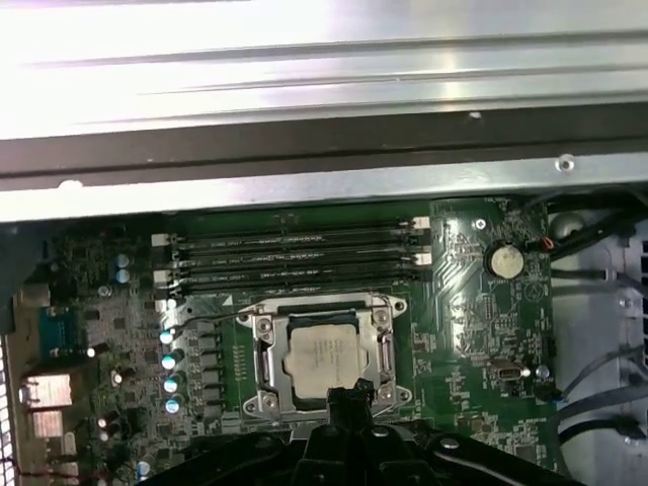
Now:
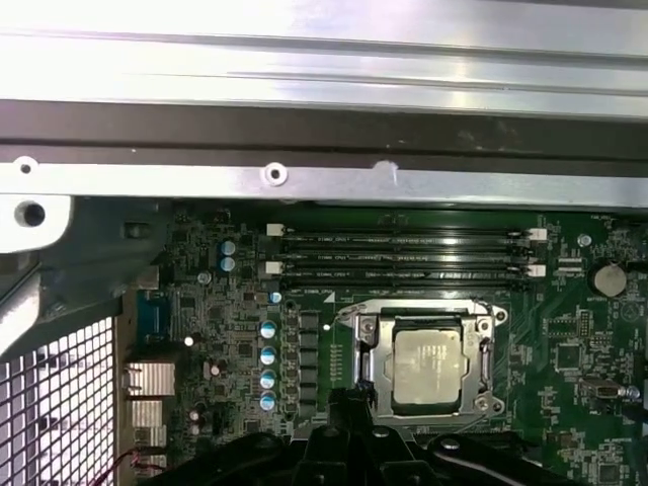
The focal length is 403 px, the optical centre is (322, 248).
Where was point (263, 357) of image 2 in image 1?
[164, 362]
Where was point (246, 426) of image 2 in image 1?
[159, 430]
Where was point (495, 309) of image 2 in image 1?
[392, 299]
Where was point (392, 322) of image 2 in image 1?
[286, 320]
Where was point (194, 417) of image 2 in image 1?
[102, 424]
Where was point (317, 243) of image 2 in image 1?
[210, 249]
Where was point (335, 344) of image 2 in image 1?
[237, 345]
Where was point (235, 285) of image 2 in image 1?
[136, 295]
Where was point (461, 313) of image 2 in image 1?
[357, 306]
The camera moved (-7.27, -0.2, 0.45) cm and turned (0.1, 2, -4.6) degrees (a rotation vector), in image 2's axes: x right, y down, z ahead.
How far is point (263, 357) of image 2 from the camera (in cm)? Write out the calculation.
In image 1: (164, 362)
Lens distortion: small
Without the rotation = (164, 362) rotated by (-0.1, -2, 4.6) degrees = (139, 351)
Parallax in x = 139 - 263 = -124 px
Pixels from centre = 139 - 322 = -183 px
Depth = (focal length × move right - pixels from centre × move ahead) / parallax = (403 × (-7.27) - (-183) × 0.45) / (-124) = (-2929.81 - (-82.35)) / (-124) = -2847.46 / (-124) = 23.0 cm
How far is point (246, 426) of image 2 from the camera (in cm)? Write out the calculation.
In image 1: (159, 430)
Lens distortion: small
Without the rotation = (159, 430) rotated by (-0.1, -2, 4.6) degrees = (128, 419)
Parallax in x = 128 - 246 = -118 px
Pixels from centre = 128 - 322 = -194 px
Depth = (focal length × move right - pixels from centre × move ahead) / parallax = (403 × (-7.27) - (-194) × 0.45) / (-118) = (-2929.81 - (-87.3)) / (-118) = -2842.51 / (-118) = 24.1 cm
